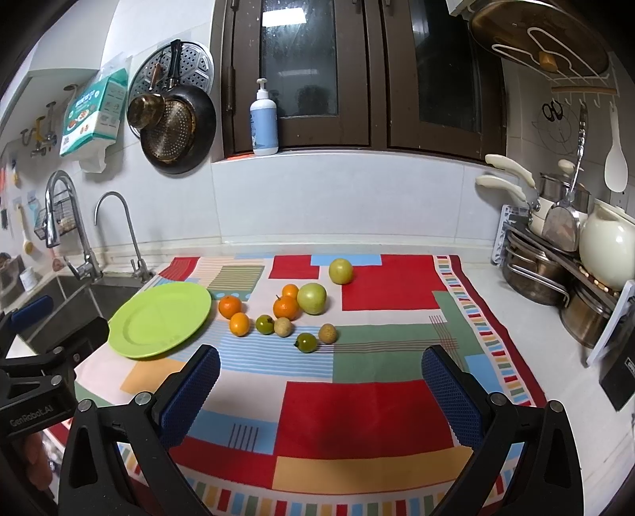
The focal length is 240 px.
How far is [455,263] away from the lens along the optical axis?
0.515m

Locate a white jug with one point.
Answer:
[603, 246]

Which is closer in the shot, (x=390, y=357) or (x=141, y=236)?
(x=390, y=357)

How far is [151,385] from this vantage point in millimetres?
249

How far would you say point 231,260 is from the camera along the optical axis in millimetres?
564

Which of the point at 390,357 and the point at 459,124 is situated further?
the point at 459,124

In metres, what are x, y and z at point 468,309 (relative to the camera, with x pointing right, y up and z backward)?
(0.272, -0.066, -0.387)

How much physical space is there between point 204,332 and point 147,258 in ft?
1.446

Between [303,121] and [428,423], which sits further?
[303,121]

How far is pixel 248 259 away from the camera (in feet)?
1.848

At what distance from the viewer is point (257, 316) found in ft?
1.291

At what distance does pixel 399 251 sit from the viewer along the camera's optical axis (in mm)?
554

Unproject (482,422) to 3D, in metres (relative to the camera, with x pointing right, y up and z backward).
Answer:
(0.052, -0.048, -0.055)

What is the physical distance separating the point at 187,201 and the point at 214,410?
50.5 cm

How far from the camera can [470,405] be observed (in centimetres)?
6.3

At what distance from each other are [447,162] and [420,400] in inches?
19.18

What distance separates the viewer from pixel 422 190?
1.643ft

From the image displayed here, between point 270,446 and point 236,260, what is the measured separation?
0.444 metres
